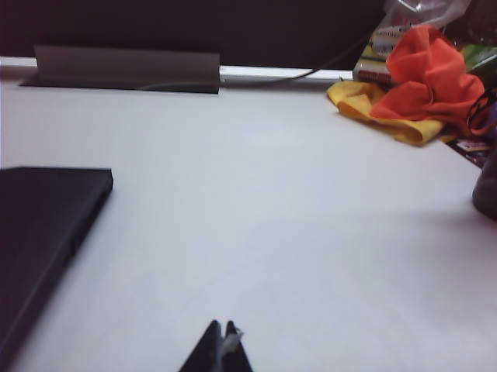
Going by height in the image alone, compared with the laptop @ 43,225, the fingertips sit lower.
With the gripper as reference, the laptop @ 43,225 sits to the left.
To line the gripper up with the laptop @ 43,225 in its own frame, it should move 17.1cm left and 10.3cm down.
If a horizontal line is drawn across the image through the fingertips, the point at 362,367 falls below it.
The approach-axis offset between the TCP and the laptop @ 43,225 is 17.0cm.
